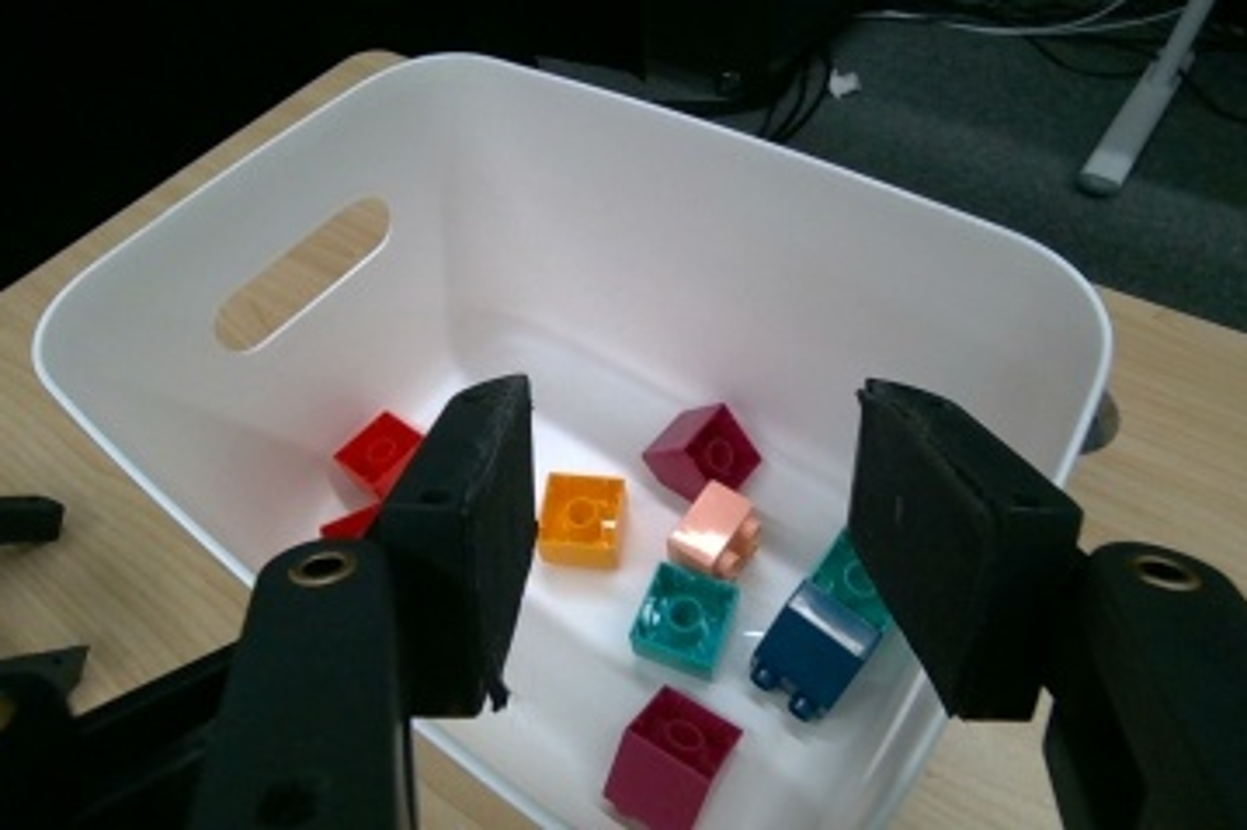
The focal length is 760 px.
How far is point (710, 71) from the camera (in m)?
1.57
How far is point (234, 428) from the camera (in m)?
0.29
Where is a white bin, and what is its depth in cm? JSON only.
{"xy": [626, 255], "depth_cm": 30.5}
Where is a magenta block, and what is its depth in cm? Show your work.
Location: (699, 453)
Endpoints: (670, 489), (739, 420)
Size in pixels = √((739 − 670)² + (489 − 420)²) = 98 px
True size ≈ 4.1 cm
Depth = focal length × true size / size in pixels = 760 × 4.1 / 98 = 31.8 cm
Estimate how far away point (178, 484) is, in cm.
24.3
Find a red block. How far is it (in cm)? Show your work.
Location: (679, 741)
Endpoints: (624, 739), (710, 785)
Size in pixels = √((710 − 624)² + (785 − 739)²) = 98 px
True size ≈ 3.0 cm
Depth = focal length × true size / size in pixels = 760 × 3.0 / 98 = 23.3 cm
